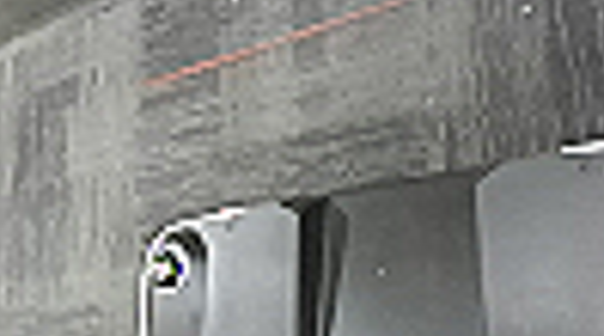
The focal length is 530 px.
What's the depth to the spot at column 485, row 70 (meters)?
0.734 m
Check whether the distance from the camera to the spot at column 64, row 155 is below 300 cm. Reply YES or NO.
YES
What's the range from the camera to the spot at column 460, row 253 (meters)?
0.472 m
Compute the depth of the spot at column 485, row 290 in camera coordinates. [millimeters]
416 mm
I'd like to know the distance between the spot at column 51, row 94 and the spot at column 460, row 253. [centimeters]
113.9 cm
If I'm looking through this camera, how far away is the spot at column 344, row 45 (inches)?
34.6 in
